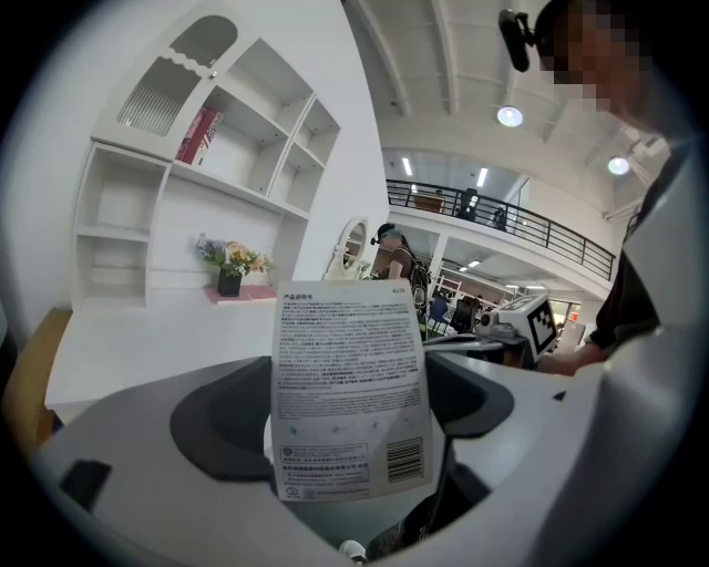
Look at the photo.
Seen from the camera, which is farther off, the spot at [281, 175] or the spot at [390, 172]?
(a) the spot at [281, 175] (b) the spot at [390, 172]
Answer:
(b)
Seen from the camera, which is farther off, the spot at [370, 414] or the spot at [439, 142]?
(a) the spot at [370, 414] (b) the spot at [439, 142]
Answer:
(b)
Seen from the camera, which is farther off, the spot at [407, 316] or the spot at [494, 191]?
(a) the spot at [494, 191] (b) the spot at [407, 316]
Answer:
(a)
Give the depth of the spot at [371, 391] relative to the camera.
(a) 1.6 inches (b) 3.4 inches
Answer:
(b)
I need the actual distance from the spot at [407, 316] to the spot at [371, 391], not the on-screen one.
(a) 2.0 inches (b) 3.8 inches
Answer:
(a)
